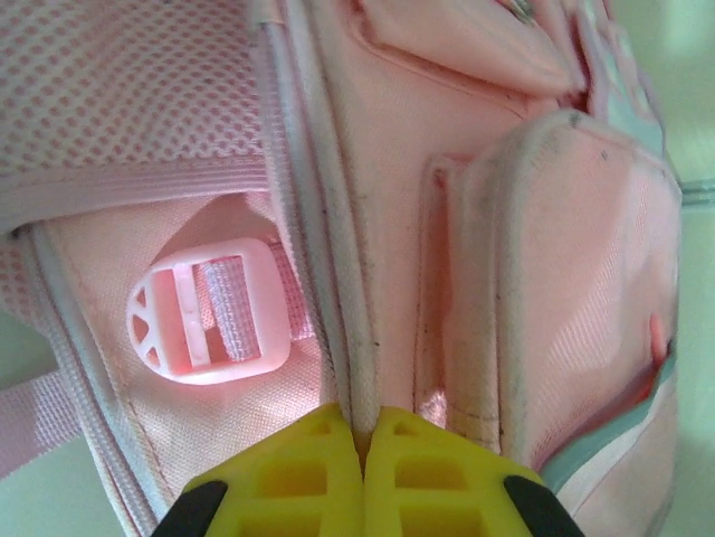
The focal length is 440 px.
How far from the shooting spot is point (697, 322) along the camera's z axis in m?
0.66

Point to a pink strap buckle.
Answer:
[207, 319]

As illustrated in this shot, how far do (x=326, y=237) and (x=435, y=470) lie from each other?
1.74 inches

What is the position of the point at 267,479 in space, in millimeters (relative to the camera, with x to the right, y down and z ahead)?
(-14, 33, 67)

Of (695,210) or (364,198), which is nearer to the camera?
(364,198)

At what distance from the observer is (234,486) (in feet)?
0.21

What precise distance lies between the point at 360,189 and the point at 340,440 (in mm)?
45

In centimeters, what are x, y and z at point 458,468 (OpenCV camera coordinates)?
(1.6, 3.2, 6.9)

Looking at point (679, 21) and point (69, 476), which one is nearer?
point (69, 476)

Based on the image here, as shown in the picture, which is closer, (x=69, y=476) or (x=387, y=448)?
(x=387, y=448)

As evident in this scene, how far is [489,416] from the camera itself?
0.11m

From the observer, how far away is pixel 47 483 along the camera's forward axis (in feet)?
0.47

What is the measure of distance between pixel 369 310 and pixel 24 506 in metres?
0.14

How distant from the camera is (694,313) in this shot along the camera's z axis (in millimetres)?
663

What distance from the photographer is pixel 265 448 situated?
7.3cm

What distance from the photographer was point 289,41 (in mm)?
80

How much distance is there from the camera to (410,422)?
0.269ft
